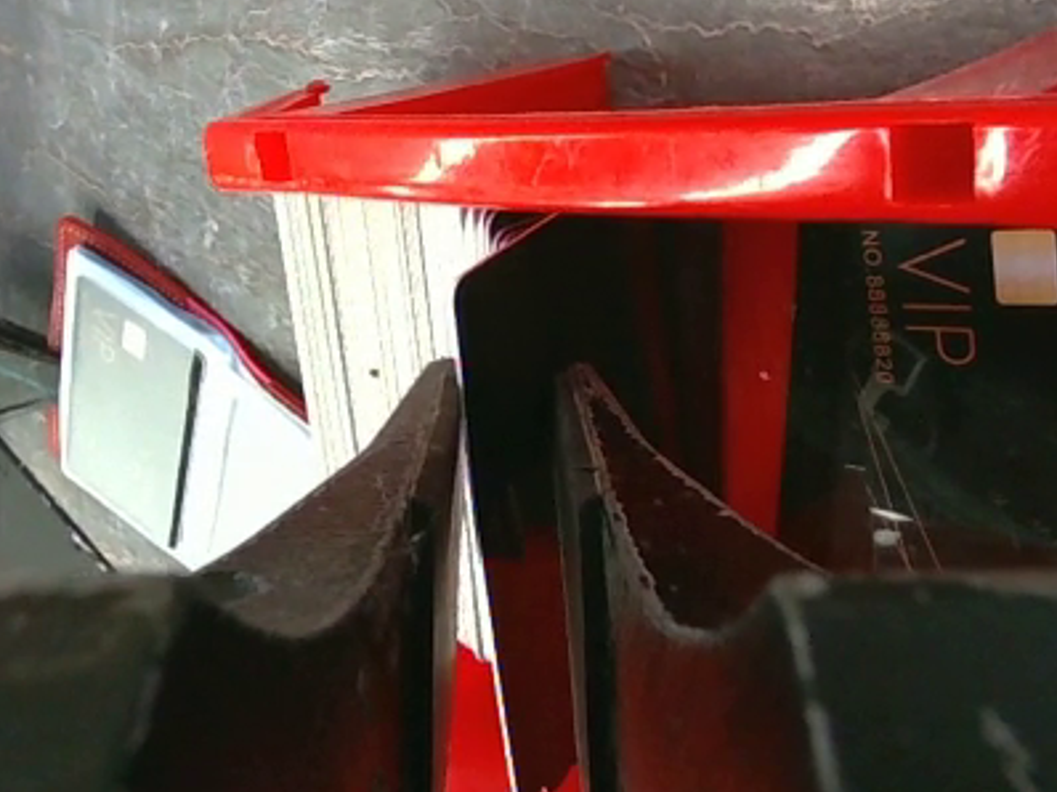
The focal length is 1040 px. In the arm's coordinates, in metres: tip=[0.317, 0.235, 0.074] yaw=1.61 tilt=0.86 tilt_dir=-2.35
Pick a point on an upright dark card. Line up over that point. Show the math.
Upright dark card: at (527, 296)
Where the gripper would land: (715, 274)
Offset right in the image ~ 0.006 m, ignoring height (the point only appears left of the landing spot because of the viewpoint)
Offset up in the image ~ 0.014 m, ignoring height (the point only appears below the landing spot because of the viewpoint)
Image right, in the arm's axes = (cos(yaw), sin(yaw)) = (cos(1.61), sin(1.61)) = (-0.039, 0.999)
Image up, in the arm's axes = (-sin(yaw), cos(yaw)) = (-0.999, -0.039)
Move = offset right * image right + offset up * image up = 0.006 * (-0.039, 0.999) + 0.014 * (-0.999, -0.039) = (-0.014, 0.005) m
New position = tip + move = (0.317, 0.235) + (-0.014, 0.005) = (0.303, 0.240) m
Length of the move = sqrt((-0.014)**2 + 0.005**2) = 0.015 m
Lined up already (within 0.02 m)? 0.015 < 0.02, so yes
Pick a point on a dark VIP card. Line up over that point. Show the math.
Dark VIP card: at (1034, 386)
Where the gripper would land: (715, 274)
Offset right in the image ~ 0.060 m
Offset up in the image ~ -0.002 m
Image right, in the arm's axes = (cos(yaw), sin(yaw)) = (cos(1.61), sin(1.61)) = (-0.039, 0.999)
Image up, in the arm's axes = (-sin(yaw), cos(yaw)) = (-0.999, -0.039)
Move = offset right * image right + offset up * image up = 0.060 * (-0.039, 0.999) + (-0.002) * (-0.999, -0.039) = (0.000, 0.060) m
New position = tip + move = (0.317, 0.235) + (0.000, 0.060) = (0.317, 0.295) m
Length of the move = sqrt(0.000**2 + 0.060**2) = 0.060 m
Lined up already (within 0.02 m)? 0.060 >= 0.02, so no
